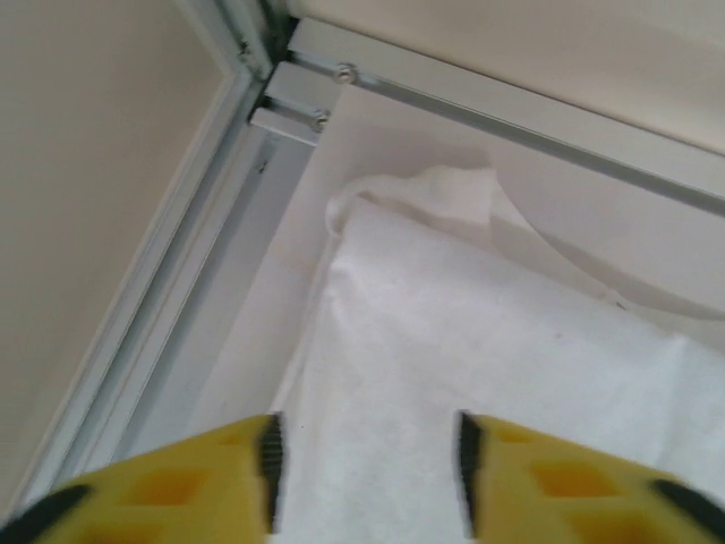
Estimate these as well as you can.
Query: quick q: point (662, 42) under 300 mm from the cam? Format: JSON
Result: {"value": true}
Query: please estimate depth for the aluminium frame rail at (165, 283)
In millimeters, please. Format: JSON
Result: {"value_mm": 225}
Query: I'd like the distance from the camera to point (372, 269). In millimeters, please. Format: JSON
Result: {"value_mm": 206}
